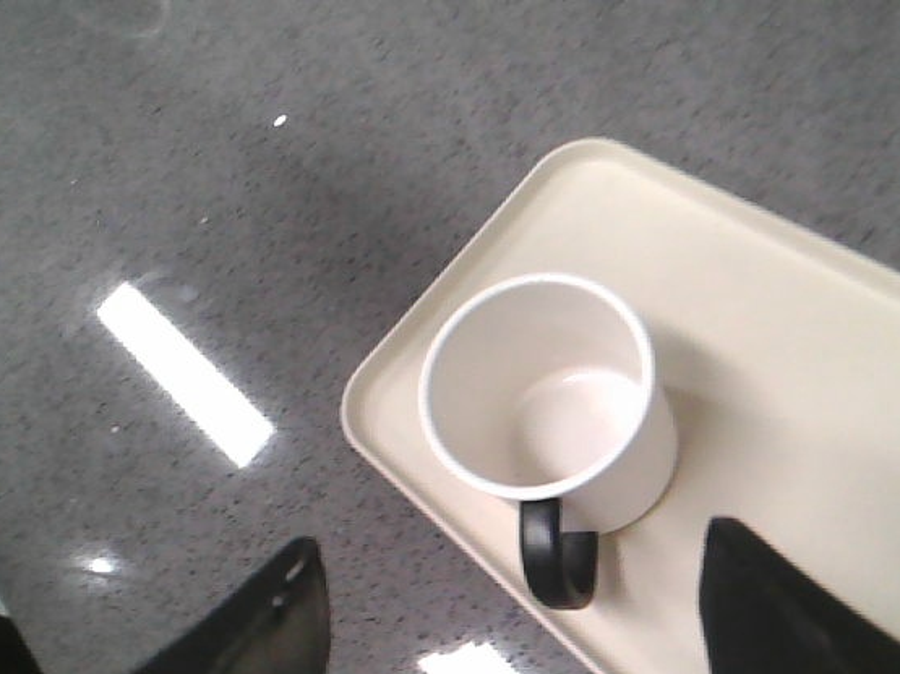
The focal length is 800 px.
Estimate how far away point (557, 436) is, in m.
0.385
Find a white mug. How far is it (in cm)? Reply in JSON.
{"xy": [545, 409], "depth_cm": 39.4}
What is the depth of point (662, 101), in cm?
45.4
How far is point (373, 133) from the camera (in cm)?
52.2
